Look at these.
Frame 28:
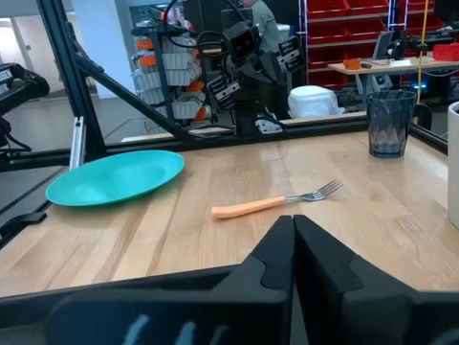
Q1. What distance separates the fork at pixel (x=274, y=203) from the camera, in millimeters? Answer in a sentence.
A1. The range from the camera to the fork at pixel (x=274, y=203) is 444 mm.

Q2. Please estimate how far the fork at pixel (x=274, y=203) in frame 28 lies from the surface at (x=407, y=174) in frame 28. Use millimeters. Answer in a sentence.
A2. The distance of the fork at pixel (x=274, y=203) in frame 28 from the surface at (x=407, y=174) in frame 28 is about 235 mm.

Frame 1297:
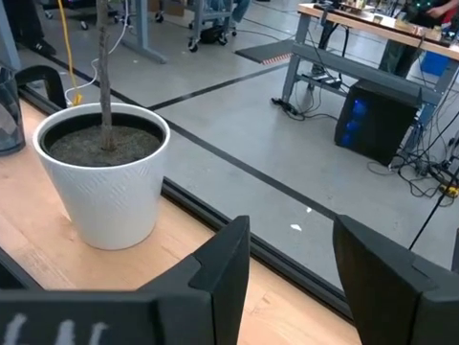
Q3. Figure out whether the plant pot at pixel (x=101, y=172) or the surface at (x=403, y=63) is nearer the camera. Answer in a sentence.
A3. Of the surface at (x=403, y=63) and the plant pot at pixel (x=101, y=172), the one in front from the camera's view is the plant pot at pixel (x=101, y=172).

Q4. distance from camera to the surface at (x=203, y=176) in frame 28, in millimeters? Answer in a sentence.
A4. The surface at (x=203, y=176) in frame 28 lies at roughly 588 mm from the camera.

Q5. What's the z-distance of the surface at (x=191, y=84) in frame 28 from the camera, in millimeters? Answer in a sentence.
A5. Judging by eye, the surface at (x=191, y=84) in frame 28 is 2945 mm from the camera.

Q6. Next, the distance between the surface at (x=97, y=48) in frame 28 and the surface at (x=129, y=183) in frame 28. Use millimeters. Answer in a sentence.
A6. The estimated distance from the surface at (x=129, y=183) in frame 28 to the surface at (x=97, y=48) in frame 28 is 4350 mm.

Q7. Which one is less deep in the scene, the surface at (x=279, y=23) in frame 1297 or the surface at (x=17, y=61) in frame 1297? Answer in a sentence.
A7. Between the surface at (x=279, y=23) in frame 1297 and the surface at (x=17, y=61) in frame 1297, the one more in the foreground is the surface at (x=17, y=61) in frame 1297.

